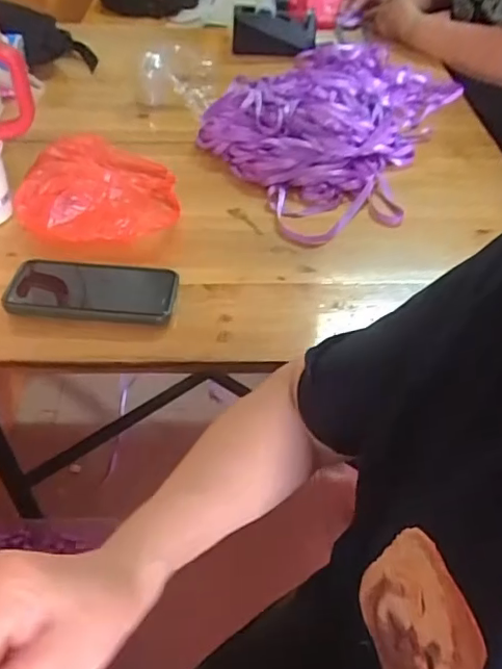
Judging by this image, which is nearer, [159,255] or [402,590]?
[402,590]

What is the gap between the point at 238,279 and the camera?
2.009ft

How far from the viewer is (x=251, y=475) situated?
412 mm

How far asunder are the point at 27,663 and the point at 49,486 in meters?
1.032

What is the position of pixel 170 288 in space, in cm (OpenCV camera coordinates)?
(-8.4, -4.8, 60.7)

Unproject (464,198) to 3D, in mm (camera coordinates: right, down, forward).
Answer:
(273, -174, 741)

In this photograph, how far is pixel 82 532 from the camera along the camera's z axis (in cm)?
105.0

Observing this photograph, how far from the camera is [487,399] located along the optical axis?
284 mm

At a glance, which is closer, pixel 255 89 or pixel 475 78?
pixel 255 89

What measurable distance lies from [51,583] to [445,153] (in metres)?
0.745

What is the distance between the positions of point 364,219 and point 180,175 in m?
0.240

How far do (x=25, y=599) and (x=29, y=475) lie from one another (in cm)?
88.1

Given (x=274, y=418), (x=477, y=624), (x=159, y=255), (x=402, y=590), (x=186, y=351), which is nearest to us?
(x=477, y=624)

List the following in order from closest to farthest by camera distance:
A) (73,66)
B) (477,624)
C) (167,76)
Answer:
(477,624) → (167,76) → (73,66)

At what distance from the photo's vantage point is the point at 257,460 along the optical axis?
0.418 metres

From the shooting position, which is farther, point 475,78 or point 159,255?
point 475,78

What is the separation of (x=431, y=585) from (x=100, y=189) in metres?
0.510

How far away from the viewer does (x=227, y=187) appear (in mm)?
724

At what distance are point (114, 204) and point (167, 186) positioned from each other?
9.9cm

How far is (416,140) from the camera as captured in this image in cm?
81.2

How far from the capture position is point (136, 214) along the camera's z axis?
2.061ft

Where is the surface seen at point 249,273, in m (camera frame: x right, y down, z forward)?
(-0.001, -0.066, 0.619)

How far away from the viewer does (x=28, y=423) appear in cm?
135.6
